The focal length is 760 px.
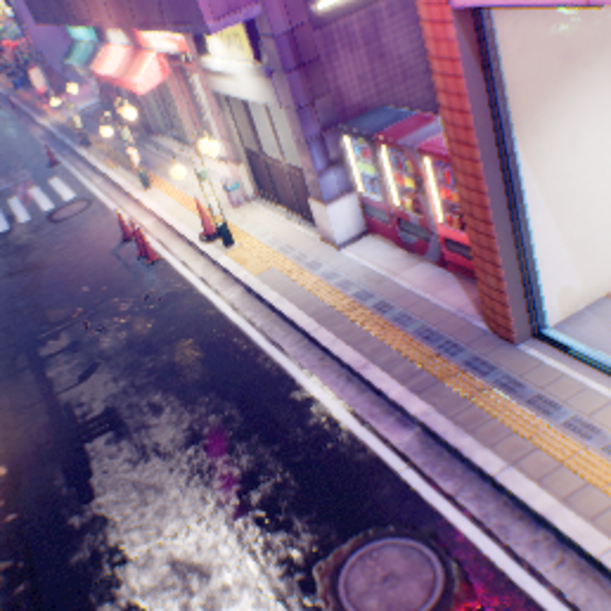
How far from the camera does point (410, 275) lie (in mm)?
12165

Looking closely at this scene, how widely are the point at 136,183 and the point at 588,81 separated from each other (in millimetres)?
14252

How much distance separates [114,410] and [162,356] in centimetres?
141

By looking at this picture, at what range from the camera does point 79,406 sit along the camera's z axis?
12.1 metres

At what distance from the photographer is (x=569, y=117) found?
357 inches

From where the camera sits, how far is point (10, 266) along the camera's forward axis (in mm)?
18833

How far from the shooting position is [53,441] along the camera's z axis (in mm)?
11444

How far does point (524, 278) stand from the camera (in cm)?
952

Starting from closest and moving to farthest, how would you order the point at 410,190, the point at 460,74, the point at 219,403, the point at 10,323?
the point at 460,74
the point at 219,403
the point at 410,190
the point at 10,323

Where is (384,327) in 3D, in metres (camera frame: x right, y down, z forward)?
(1.08, 0.33, 11.10)

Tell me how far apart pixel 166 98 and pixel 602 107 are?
49.7ft

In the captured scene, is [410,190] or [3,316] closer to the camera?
[410,190]

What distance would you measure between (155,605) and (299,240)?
7.91 m

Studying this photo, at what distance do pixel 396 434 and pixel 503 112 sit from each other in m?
3.93

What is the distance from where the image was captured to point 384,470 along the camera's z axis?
354 inches

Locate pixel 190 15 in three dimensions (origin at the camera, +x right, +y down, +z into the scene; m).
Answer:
(-1.86, -4.57, 11.82)

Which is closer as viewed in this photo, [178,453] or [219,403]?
[178,453]

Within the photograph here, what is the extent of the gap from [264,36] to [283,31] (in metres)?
0.40

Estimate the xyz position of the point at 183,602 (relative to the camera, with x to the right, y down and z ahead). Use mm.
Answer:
(-1356, 3219, 8093)

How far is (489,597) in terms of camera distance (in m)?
7.22

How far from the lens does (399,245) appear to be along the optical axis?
42.4ft

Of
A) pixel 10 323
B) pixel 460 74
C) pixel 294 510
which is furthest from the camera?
pixel 10 323

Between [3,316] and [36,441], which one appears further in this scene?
[3,316]
